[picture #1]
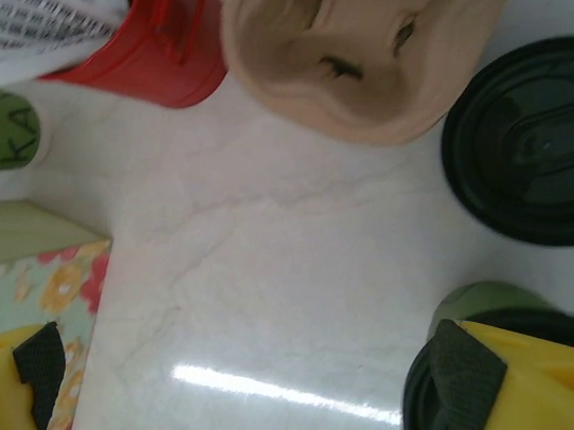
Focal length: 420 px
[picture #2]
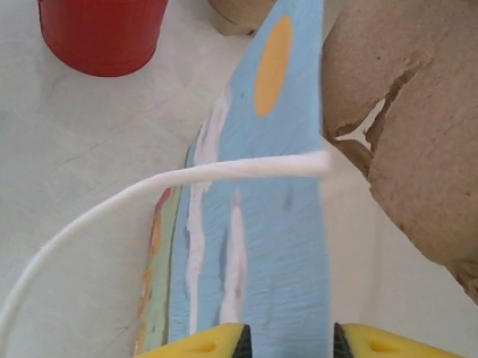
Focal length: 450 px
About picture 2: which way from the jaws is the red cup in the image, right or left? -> left
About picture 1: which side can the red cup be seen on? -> left
